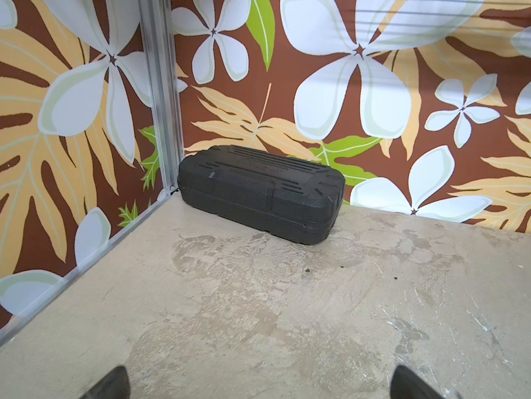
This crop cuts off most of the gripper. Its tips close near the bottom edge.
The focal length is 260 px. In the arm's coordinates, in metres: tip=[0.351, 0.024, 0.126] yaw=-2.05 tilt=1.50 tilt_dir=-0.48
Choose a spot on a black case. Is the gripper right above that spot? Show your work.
Black case: at (281, 195)
Going straight down, the gripper lands: below the picture
Error right in the picture ≈ 0.030 m
Error up in the picture ≈ 0.258 m
Picture right, in the arm's axes = (cos(yaw), sin(yaw)) = (cos(-2.05), sin(-2.05)) = (-0.461, -0.887)
Picture up, in the arm's axes = (-sin(yaw), cos(yaw)) = (0.887, -0.461)
Move = error right · picture right + error up · picture up = 0.030 · (-0.461, -0.887) + 0.258 · (0.887, -0.461) = (0.215, -0.146) m
New position = tip + move = (0.351, 0.024) + (0.215, -0.146) = (0.566, -0.122) m
Length of the move = √(0.215² + (-0.146)²) = 0.260 m
Lined up (within 0.02 m)? 0.260 ≥ 0.02, so no
